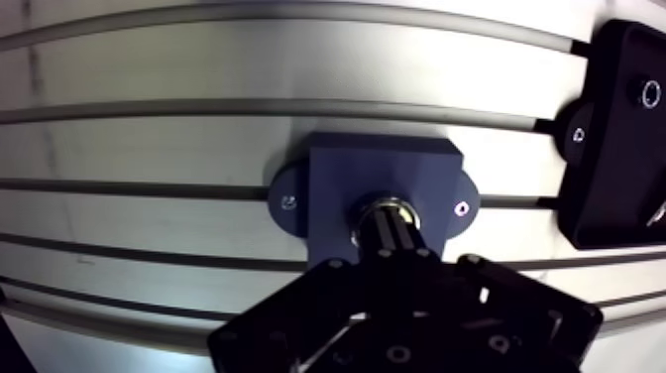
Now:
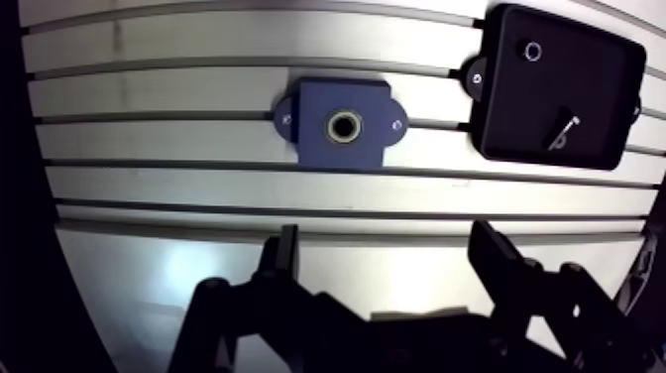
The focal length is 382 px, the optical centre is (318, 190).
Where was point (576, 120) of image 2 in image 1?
out of view
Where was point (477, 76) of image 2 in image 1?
[578, 132]
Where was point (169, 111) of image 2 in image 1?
[115, 180]
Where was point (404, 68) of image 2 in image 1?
[472, 118]
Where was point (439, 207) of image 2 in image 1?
hidden
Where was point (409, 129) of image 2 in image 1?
[479, 212]
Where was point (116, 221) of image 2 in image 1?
[69, 312]
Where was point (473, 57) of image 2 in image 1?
[572, 101]
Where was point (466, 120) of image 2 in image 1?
[553, 193]
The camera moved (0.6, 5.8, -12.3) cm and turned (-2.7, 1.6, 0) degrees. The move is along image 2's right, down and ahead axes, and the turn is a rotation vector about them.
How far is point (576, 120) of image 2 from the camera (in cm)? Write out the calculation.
Same point in image 1: out of view, so can't triangulate
Depth ~ 31.2 cm
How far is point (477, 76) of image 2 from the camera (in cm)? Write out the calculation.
Same point in image 1: (578, 132)
Lens distortion: too large to triangulate
Depth ~ 30.8 cm
